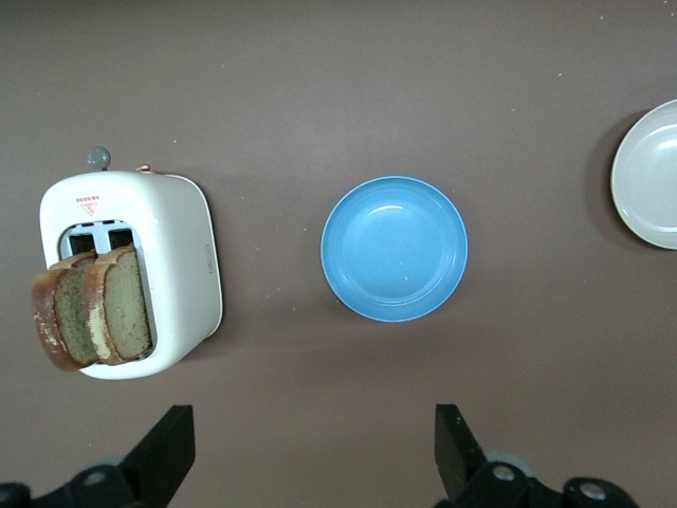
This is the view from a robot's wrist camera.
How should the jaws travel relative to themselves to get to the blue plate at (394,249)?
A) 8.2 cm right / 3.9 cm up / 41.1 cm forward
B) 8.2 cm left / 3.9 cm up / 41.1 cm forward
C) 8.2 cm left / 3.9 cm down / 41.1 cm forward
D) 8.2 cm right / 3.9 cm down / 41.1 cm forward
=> A
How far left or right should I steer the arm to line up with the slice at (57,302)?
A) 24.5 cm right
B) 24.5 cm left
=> B
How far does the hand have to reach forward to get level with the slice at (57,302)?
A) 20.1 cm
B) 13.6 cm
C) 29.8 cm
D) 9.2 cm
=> A
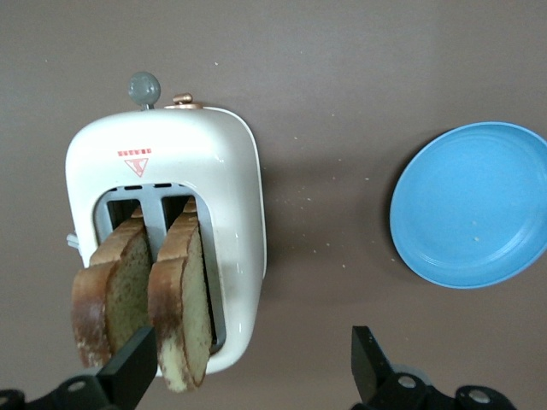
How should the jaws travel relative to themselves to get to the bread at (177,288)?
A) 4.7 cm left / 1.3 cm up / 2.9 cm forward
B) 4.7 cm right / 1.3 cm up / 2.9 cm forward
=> A
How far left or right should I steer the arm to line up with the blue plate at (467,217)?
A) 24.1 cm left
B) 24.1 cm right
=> B
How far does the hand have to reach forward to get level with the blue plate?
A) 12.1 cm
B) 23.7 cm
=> B
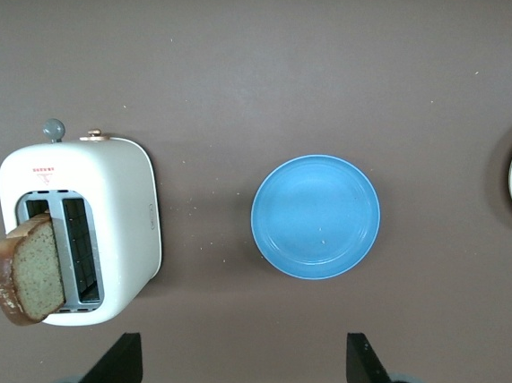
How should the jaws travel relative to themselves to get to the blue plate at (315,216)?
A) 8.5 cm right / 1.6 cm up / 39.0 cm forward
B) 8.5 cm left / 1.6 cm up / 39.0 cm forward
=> A
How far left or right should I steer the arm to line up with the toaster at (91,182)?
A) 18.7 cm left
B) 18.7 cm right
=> A
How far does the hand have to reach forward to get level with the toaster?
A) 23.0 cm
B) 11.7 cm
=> A
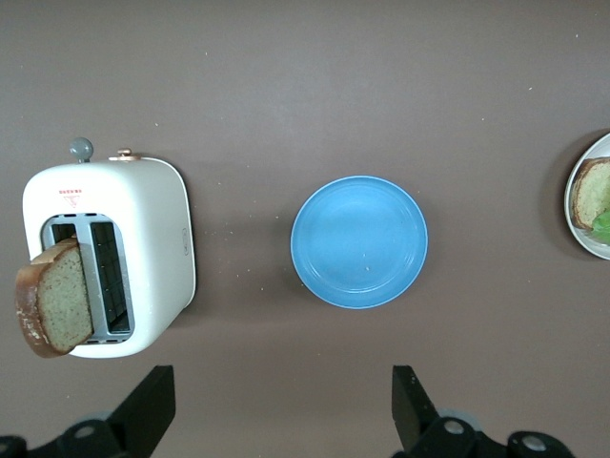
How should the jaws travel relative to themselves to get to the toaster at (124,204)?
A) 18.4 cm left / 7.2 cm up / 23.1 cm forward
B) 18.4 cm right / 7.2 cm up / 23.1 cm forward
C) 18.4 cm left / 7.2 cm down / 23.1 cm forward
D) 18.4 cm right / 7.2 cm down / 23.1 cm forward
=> A
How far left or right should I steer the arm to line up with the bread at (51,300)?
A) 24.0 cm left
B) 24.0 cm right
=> A
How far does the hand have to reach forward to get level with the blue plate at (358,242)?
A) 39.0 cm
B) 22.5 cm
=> A
